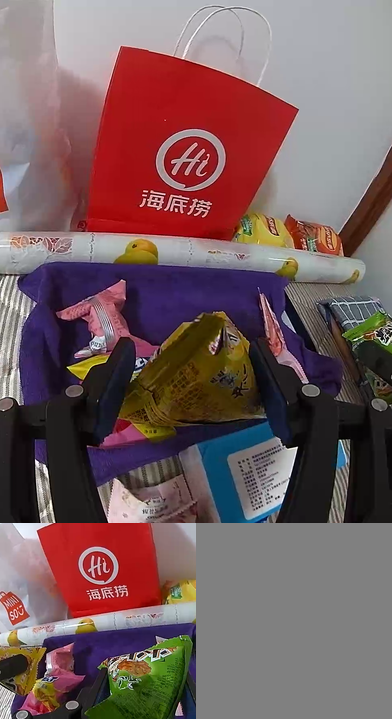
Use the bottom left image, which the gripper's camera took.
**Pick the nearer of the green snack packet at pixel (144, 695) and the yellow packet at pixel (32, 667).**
the green snack packet

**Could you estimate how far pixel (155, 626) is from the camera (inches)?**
12.6 inches

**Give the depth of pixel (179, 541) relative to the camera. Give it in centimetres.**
37.7 centimetres

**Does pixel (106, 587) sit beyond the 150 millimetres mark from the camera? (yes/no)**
yes

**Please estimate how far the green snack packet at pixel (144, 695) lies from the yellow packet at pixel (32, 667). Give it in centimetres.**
14.7 centimetres

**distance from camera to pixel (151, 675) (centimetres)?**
8.5 centimetres

